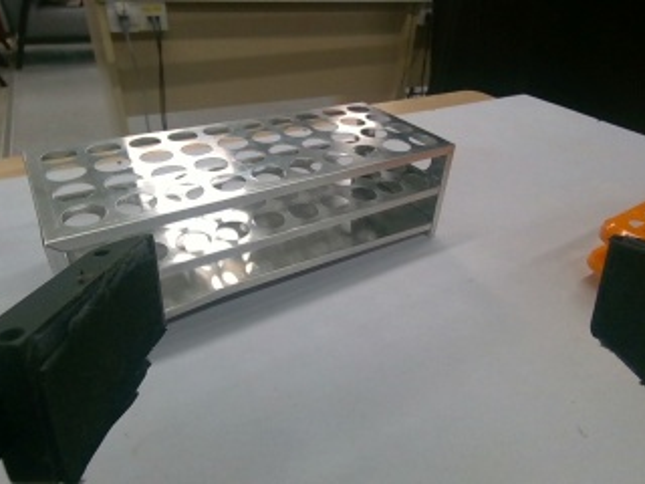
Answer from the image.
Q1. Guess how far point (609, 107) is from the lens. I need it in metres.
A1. 1.168 metres

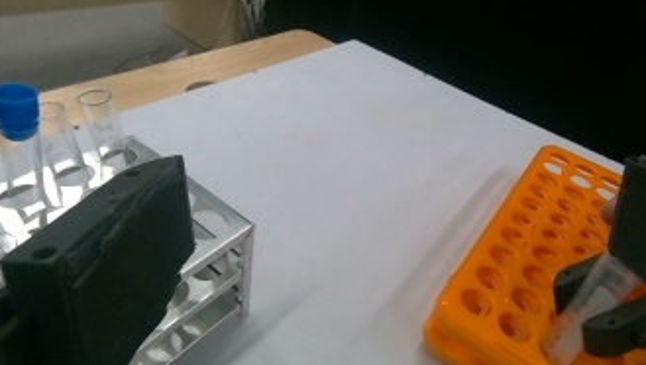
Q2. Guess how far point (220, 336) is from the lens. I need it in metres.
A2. 0.249 metres

